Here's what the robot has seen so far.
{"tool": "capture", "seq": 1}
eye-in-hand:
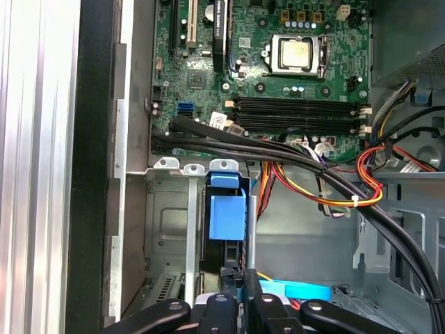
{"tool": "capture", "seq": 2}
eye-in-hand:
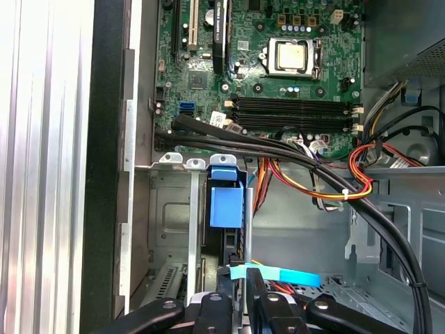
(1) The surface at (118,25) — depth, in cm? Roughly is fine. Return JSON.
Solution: {"result_cm": 16}
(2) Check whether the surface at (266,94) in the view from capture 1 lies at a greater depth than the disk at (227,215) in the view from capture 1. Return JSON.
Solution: {"result": true}
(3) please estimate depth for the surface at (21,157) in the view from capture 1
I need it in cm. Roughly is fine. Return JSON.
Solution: {"result_cm": 31}
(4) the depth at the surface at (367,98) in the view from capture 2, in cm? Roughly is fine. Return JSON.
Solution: {"result_cm": 34}
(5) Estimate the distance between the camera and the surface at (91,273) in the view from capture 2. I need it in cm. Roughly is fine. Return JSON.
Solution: {"result_cm": 16}
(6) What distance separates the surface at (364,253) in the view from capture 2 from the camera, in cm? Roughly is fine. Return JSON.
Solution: {"result_cm": 28}
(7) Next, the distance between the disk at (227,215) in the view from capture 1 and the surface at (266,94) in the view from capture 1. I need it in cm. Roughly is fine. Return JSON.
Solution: {"result_cm": 19}
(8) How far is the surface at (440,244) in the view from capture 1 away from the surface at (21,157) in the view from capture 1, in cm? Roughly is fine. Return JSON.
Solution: {"result_cm": 42}
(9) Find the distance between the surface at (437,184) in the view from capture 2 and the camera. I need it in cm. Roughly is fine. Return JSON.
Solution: {"result_cm": 21}
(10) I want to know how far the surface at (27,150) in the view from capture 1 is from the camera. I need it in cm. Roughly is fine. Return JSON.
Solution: {"result_cm": 31}
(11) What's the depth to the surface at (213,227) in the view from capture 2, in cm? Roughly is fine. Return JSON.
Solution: {"result_cm": 18}
